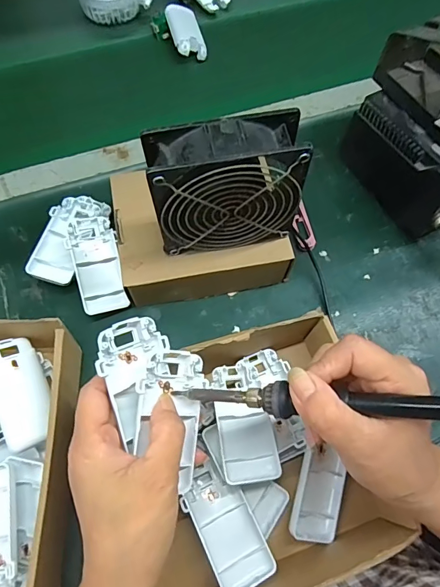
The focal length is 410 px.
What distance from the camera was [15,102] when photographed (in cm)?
58.6

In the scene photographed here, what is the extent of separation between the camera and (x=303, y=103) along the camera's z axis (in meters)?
0.536

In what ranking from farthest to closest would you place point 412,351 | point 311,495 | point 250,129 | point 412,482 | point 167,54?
point 167,54 → point 412,351 → point 311,495 → point 250,129 → point 412,482

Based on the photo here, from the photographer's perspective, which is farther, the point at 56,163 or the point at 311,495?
the point at 56,163

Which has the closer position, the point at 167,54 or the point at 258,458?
the point at 258,458

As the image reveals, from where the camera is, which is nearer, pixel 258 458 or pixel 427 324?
pixel 258 458

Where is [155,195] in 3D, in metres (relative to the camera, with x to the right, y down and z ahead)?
(-0.049, -0.074, 0.312)

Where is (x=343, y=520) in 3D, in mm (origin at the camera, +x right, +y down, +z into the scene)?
(105, 194, 351)

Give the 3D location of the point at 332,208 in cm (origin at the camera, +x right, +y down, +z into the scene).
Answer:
(13.0, -9.8, 47.4)

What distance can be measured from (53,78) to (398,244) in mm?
511

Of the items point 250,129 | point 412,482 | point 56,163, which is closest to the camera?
point 412,482

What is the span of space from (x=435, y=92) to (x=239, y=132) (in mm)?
261

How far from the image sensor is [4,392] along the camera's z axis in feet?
1.120

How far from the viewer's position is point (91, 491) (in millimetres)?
237

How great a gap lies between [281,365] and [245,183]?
174 millimetres

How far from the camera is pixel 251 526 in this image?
325 mm

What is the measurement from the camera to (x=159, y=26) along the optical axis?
57.7 cm

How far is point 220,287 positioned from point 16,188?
26.2cm

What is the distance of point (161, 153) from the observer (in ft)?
0.990

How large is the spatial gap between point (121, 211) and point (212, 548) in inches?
11.93

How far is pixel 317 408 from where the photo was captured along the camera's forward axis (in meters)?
0.228

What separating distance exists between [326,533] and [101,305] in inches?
11.16

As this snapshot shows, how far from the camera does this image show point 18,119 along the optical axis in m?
0.598
